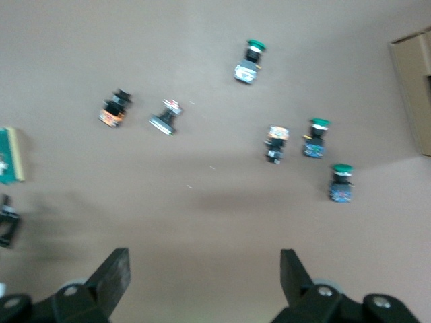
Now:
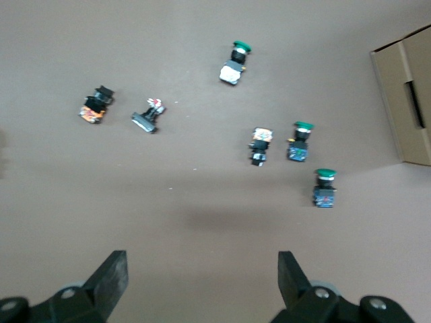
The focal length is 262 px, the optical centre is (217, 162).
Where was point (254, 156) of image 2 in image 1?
[270, 153]
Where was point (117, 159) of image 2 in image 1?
[137, 160]
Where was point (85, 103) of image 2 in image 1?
[103, 107]
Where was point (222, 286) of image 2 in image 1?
[241, 277]
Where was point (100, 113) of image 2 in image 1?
[119, 116]
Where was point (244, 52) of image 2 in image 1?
[258, 51]
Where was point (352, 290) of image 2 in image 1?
[368, 280]
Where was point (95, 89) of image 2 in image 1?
[113, 93]
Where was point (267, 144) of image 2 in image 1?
[283, 141]
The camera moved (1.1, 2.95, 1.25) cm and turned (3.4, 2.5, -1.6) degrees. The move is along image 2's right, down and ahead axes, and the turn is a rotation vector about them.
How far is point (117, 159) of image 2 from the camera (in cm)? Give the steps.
Same point in image 1: (137, 160)
Lens distortion: small
With the camera's turn undone = (137, 160) rotated by (-3.4, -2.5, 1.6) degrees = (124, 173)
Parallax in y = 173 - 159 = 14 px
Pixels from centre = 173 - 162 = 11 px
Depth = (focal length * move down - pixels from centre * move ahead) / parallax = (262 * 2.95 - 11 * 1.25) / 14 = (772.9 - 13.75) / 14 = 759.15 / 14 = 54.2 cm
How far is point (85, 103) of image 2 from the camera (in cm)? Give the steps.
Same point in image 1: (103, 107)
Lens distortion: small
With the camera's turn undone = (103, 107) rotated by (-3.4, -2.5, 1.6) degrees = (92, 119)
Parallax in y = 119 - 103 = 16 px
Pixels from centre = 119 - 162 = -43 px
Depth = (focal length * move down - pixels from centre * move ahead) / parallax = (262 * 2.95 - (-43) * 1.25) / 16 = (772.9 - (-53.75)) / 16 = 826.65 / 16 = 51.7 cm
